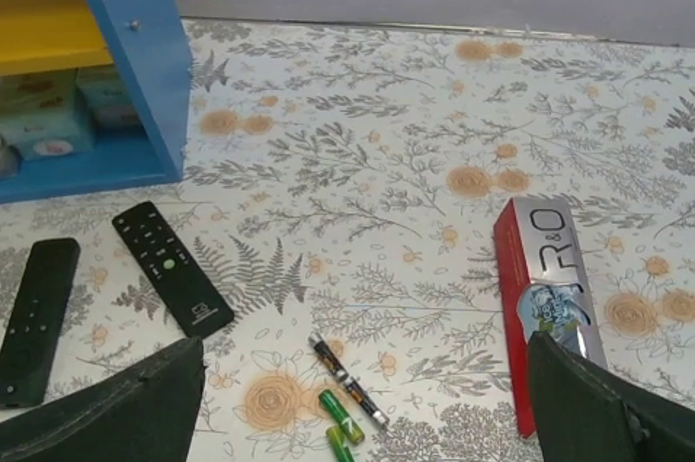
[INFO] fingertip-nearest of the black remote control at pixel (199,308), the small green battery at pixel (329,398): small green battery
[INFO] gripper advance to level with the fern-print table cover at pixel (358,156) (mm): 361
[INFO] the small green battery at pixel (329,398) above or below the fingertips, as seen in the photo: below
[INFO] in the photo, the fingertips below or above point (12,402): above
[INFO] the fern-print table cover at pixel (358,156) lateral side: left
